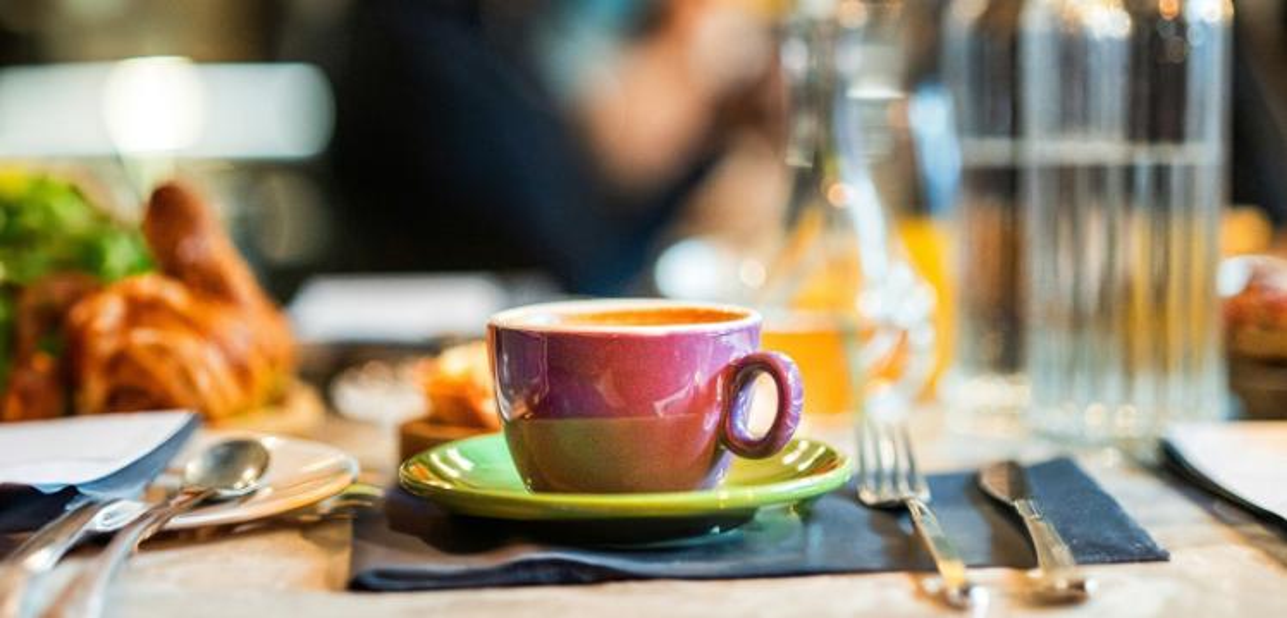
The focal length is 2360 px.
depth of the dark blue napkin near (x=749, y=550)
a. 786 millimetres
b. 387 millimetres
a
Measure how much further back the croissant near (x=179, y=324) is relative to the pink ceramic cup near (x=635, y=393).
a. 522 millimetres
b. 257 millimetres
b
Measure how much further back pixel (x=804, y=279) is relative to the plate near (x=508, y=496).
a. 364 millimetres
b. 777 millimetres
a
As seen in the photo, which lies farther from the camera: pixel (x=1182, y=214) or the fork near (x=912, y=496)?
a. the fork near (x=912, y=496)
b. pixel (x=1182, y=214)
b
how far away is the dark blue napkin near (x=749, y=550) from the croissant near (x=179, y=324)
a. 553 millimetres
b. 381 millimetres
b
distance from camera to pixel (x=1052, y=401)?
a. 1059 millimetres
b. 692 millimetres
a
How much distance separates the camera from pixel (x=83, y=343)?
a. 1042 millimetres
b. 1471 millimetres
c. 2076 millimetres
a
